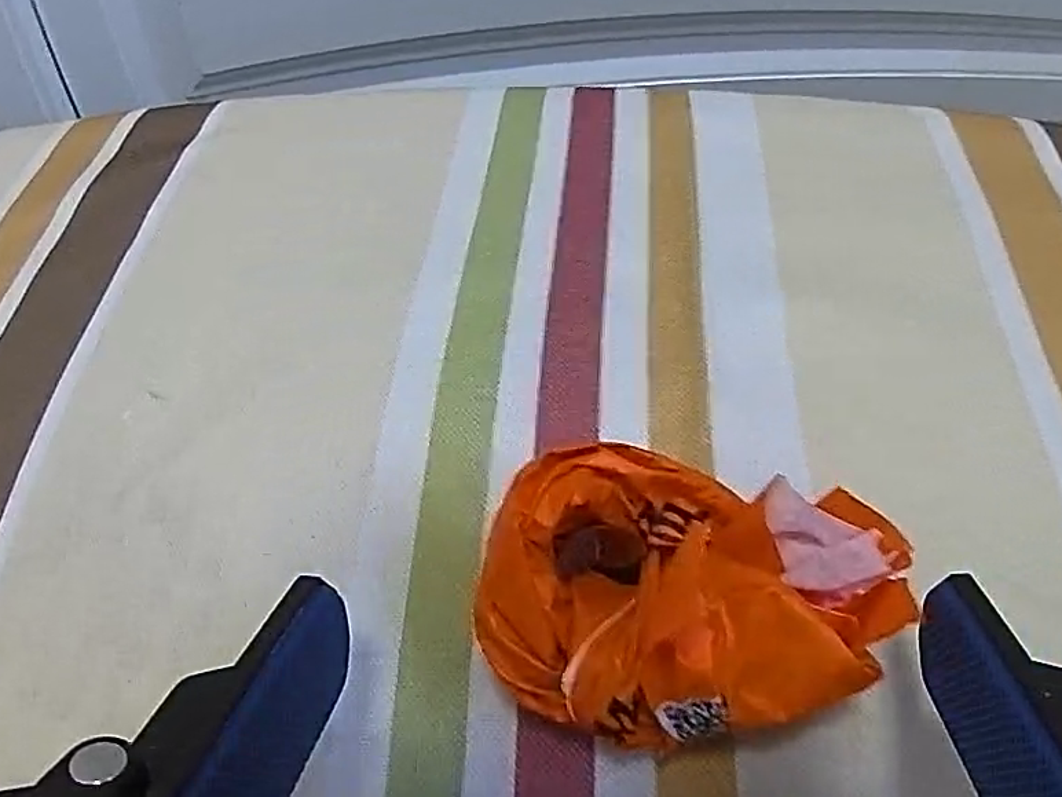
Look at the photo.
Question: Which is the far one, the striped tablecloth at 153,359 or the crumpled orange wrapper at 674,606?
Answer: the striped tablecloth

